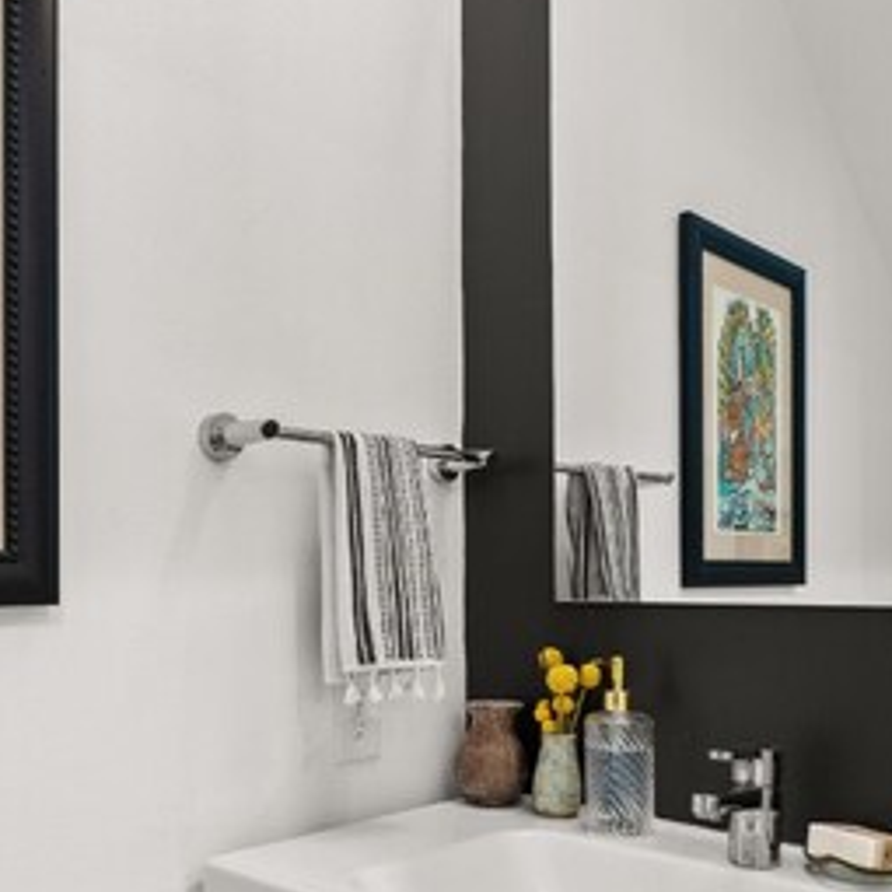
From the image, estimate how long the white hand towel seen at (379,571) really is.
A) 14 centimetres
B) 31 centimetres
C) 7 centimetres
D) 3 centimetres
B
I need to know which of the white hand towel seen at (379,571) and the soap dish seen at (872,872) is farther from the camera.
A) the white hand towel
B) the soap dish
A
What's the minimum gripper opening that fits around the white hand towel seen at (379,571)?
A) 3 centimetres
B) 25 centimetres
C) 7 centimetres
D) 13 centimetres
D
